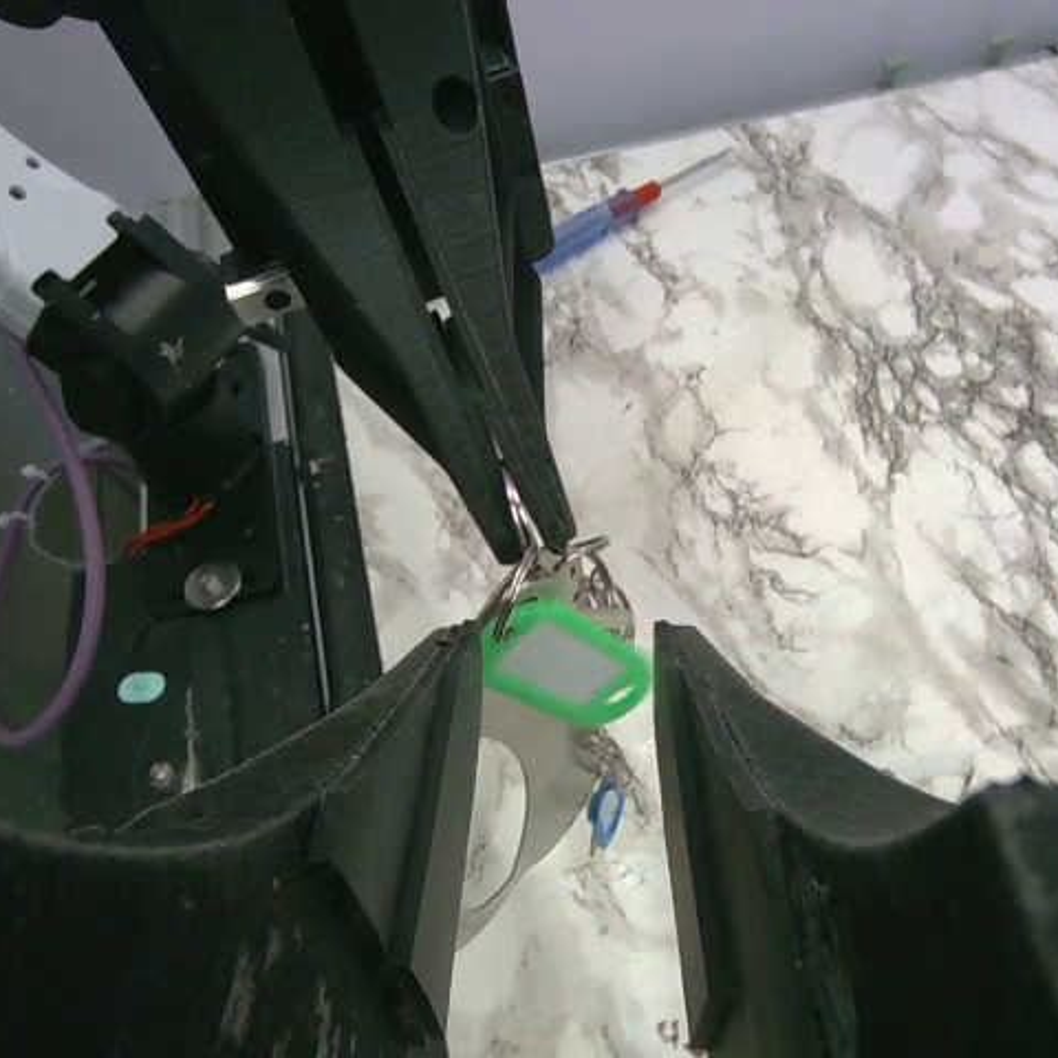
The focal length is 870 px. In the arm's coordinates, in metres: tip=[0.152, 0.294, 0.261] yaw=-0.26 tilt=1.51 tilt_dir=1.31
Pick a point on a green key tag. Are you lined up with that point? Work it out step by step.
Green key tag: pixel (554, 660)
Going straight down, the gripper lands at: (610, 950)
Error right in the image ≈ -0.004 m
Error up in the image ≈ 0.010 m
Image right, in the arm's axes = (cos(yaw), sin(yaw)) = (cos(-0.26), sin(-0.26)) = (0.966, -0.257)
Image up, in the arm's axes = (-sin(yaw), cos(yaw)) = (0.257, 0.966)
Move = error right × image right + error up × image up = -0.004 × (0.966, -0.257) + 0.010 × (0.257, 0.966) = (-0.001, 0.011) m
Target = tip + move = (0.152, 0.294) + (-0.001, 0.011) = (0.151, 0.305) m
Distance to move = √((-0.001)² + 0.011²) = 0.011 m
Lined up (within 0.02 m)? 0.011 < 0.02, so yes
